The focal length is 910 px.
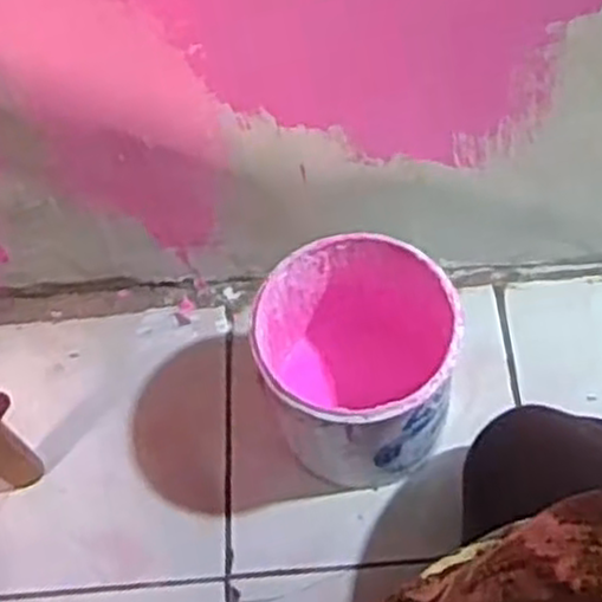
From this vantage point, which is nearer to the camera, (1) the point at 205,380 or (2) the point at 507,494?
(2) the point at 507,494

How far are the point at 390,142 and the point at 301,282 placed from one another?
0.150 metres

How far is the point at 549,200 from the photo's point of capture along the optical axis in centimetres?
88.1

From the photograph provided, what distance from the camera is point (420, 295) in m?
0.799

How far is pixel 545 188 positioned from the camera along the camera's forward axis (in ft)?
2.838

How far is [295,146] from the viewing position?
0.801 meters

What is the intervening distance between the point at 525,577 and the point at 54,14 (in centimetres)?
52.8

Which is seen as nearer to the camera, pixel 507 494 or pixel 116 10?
pixel 116 10

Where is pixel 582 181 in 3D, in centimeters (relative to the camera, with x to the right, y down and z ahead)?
(27.0, -11.4, 85.3)

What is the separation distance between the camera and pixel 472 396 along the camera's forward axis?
0.907 metres

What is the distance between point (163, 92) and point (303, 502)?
0.406m

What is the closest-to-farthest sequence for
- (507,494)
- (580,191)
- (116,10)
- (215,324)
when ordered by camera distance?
(116,10)
(507,494)
(580,191)
(215,324)

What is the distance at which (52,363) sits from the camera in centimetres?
97.0

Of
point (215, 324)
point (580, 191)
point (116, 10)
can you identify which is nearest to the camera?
point (116, 10)

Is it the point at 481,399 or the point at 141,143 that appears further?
the point at 481,399

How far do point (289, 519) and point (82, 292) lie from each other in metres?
0.348

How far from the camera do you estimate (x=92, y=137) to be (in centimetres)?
79.1

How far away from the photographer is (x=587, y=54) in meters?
0.712

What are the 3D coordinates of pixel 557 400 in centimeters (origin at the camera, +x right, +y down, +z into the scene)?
(25.9, 10.0, 90.5)

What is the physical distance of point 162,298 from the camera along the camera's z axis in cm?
99.7

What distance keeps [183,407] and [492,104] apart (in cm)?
43.1

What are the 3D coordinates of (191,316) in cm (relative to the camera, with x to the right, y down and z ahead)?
(-11.7, 1.6, 97.3)

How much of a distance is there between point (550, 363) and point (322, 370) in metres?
0.240
